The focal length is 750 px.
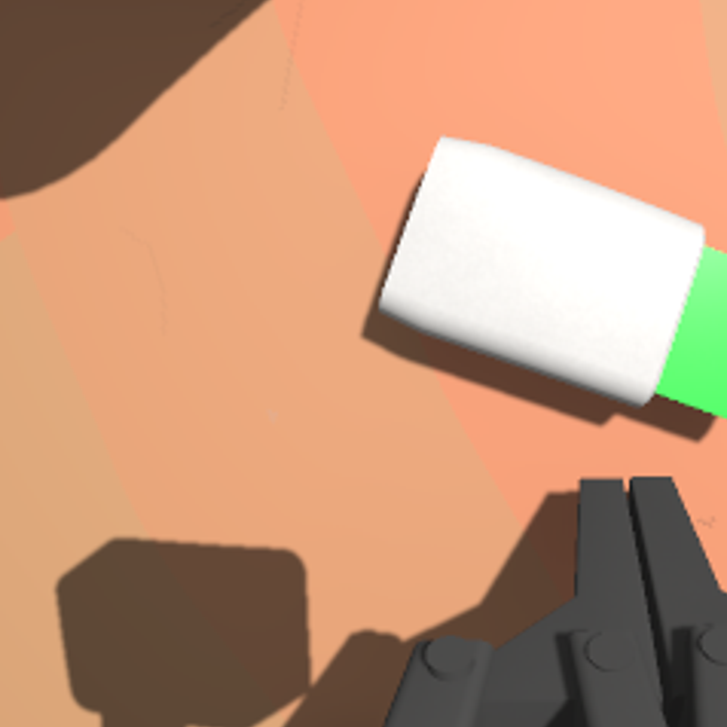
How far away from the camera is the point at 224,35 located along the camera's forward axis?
10.6cm

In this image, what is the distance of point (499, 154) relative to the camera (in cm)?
8.9

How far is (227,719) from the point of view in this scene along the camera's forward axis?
0.109m

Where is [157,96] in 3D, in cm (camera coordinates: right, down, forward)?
(-3.3, -4.0, 10.7)

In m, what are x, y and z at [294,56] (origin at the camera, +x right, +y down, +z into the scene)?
(-0.012, -0.045, 0.104)

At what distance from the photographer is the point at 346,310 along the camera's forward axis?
104 mm

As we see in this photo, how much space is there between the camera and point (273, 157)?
10.5cm

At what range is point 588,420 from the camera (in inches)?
3.94

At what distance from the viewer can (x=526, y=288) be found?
0.089 meters

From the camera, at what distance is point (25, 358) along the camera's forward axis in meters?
0.111
